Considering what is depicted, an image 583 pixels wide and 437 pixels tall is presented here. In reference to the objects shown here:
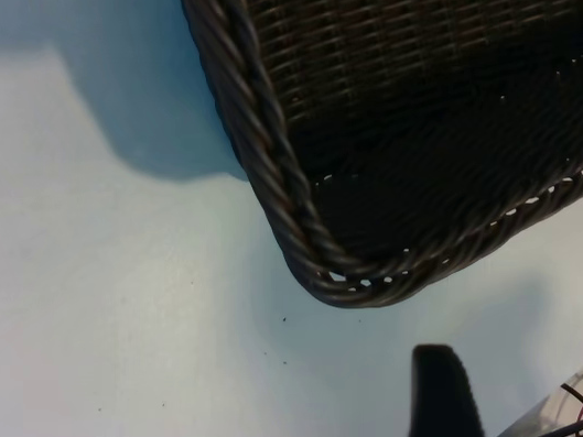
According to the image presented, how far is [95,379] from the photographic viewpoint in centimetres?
23.8

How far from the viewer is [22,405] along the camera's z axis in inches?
8.91

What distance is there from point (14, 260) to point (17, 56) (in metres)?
0.073

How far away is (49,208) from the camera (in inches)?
8.47

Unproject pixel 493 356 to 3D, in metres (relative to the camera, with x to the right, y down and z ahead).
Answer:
(0.120, 0.082, 0.341)

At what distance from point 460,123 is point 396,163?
0.038 meters

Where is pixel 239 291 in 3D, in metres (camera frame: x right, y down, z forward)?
(-0.023, 0.033, 0.260)

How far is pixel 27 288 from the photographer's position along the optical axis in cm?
21.8

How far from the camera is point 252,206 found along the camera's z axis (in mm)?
254

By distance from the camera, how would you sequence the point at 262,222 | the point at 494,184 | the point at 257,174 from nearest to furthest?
the point at 257,174
the point at 494,184
the point at 262,222

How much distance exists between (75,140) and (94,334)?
77 mm

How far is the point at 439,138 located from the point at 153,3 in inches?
5.14

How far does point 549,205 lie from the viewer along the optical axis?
0.207 metres

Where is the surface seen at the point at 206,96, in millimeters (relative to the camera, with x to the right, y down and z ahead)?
(-35, -50, 233)

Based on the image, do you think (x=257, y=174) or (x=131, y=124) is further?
(x=131, y=124)

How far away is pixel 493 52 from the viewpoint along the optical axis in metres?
0.265

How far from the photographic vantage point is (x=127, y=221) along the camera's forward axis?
230 millimetres

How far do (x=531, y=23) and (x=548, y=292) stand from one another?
16.7 cm

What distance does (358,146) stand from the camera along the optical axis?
0.823 ft

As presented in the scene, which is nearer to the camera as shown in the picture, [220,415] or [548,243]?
[220,415]

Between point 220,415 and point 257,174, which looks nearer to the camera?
point 257,174

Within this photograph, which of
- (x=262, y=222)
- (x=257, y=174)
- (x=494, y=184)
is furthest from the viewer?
(x=262, y=222)

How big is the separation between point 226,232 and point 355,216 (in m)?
0.065
